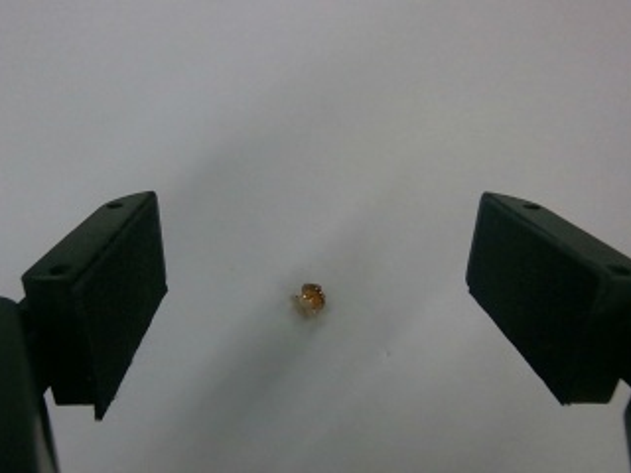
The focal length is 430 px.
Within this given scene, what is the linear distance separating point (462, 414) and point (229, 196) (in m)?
0.126

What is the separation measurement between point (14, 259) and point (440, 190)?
0.595 ft

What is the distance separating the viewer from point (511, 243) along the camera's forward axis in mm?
96

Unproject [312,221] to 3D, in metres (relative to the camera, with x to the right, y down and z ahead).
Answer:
(-0.002, -0.006, 0.180)

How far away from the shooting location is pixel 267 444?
158mm

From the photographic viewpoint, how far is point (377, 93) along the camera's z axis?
0.643ft

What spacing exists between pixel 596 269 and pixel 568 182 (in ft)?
0.437

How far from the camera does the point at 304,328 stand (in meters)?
0.169

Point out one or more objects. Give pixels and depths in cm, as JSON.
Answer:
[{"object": "small amber bead", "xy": [310, 298], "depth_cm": 16.2}]

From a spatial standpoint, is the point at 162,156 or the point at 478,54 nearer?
the point at 162,156

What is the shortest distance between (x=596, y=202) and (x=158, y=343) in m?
0.191

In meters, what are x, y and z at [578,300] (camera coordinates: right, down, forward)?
(0.046, 0.011, 0.078)

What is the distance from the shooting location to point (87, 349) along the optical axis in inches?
2.74

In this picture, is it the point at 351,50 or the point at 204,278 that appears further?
the point at 351,50

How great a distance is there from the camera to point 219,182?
182mm

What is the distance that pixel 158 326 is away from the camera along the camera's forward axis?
166 millimetres

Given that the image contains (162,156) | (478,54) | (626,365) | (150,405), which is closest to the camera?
(626,365)

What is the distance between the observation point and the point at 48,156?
180mm
